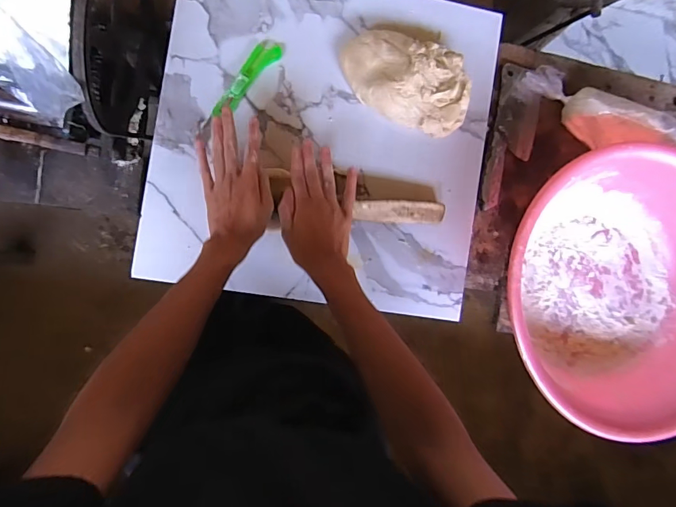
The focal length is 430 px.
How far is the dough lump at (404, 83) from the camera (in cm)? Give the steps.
Edges: (339, 53), (469, 103)
Actual span ≈ 20.7 cm
Apparent span = sqrt((469 - 339)^2 + (103 - 53)^2) = 139 px
Distance = focal length * actual span / apparent span = 430 * 20.7 / 139 = 64.0 cm
